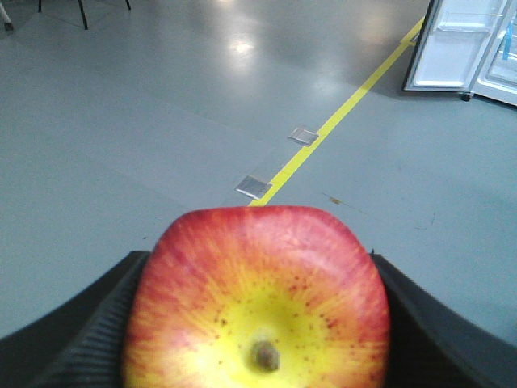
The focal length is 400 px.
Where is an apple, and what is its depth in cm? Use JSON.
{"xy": [255, 297], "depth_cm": 10.1}
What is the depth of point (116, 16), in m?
3.02
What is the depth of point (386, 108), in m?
2.22
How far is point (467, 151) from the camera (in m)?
1.95
